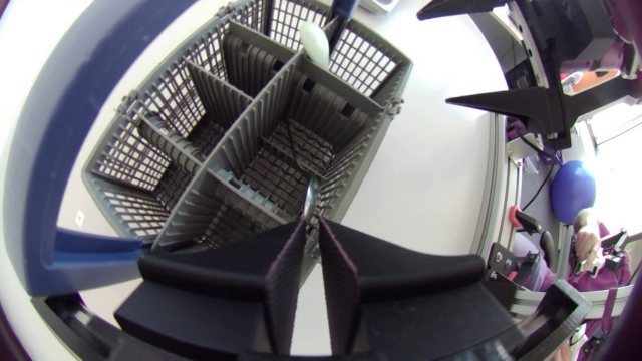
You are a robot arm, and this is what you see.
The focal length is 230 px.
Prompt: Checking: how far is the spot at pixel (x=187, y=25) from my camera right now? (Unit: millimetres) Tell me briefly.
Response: Somewhere near 257 mm.

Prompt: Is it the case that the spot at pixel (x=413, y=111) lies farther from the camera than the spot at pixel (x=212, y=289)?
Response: Yes

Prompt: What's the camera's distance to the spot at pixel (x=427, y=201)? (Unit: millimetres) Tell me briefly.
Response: 270 mm from the camera.

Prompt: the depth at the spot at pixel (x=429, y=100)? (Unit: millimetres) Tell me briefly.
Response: Roughly 315 mm from the viewpoint.

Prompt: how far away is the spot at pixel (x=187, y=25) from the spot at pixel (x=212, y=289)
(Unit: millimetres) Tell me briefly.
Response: Approximately 361 mm.

